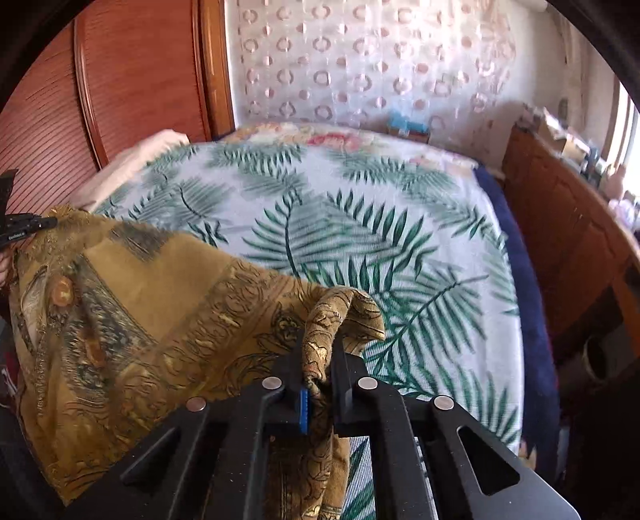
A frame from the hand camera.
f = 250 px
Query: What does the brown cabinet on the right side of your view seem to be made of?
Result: It seems to be made of wood.
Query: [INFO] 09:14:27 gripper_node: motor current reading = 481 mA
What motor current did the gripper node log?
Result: 481 mA
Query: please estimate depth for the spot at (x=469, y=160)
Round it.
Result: 42 inches
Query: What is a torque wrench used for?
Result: It is used to tighten a bolt or nut to a specific torque.
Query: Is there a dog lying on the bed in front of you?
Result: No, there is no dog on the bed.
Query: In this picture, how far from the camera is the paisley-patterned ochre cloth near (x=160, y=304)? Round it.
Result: 5 inches
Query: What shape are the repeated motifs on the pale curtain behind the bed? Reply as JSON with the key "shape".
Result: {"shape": "round"}
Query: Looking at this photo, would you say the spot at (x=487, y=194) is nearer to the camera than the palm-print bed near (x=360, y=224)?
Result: No
